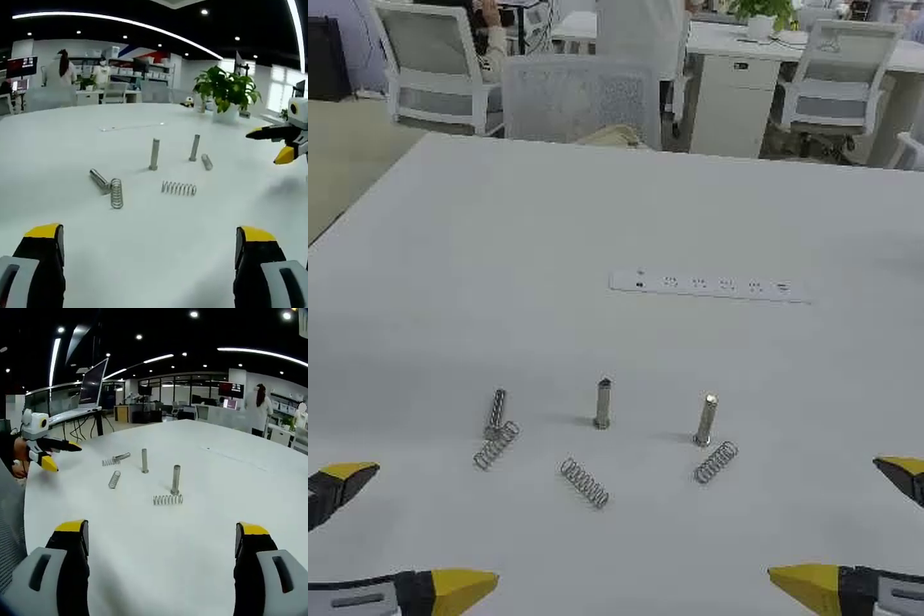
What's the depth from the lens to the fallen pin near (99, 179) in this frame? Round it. 23 centimeters
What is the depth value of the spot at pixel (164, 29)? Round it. 359 centimeters
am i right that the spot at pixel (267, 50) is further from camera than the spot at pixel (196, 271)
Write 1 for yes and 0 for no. 1
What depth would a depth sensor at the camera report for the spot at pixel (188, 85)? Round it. 649 centimeters
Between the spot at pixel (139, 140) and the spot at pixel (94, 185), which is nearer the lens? the spot at pixel (94, 185)
